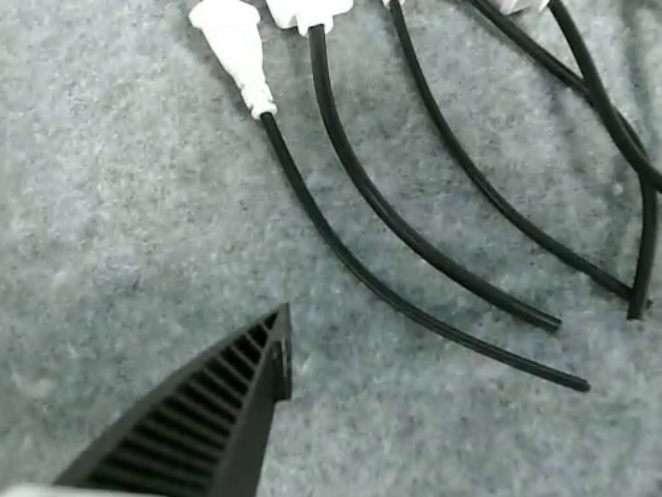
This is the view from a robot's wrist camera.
Which one is less deep in the scene, the spot at pixel [283, 58] or the spot at pixel [578, 469]?
The spot at pixel [578, 469].
From this vantage point, how far off is the spot at pixel [497, 29]? I need it in centimeters. Round it.
~20 centimetres.
For this image, determine the depth of the spot at pixel [237, 411]. I need it in centimeters. Round it.
~10 centimetres.
